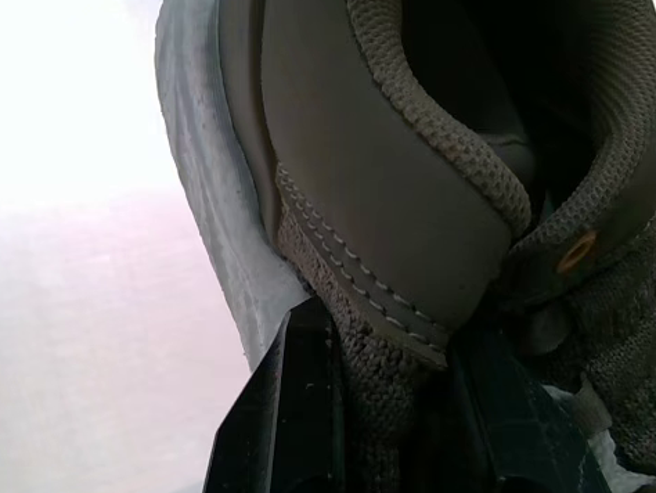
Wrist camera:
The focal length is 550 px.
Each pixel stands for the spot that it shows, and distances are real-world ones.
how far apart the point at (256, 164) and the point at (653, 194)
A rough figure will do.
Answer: 63 mm
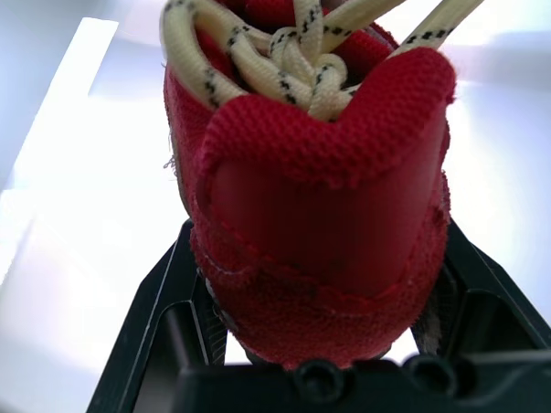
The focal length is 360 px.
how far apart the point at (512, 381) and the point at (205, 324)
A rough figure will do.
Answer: 53 mm
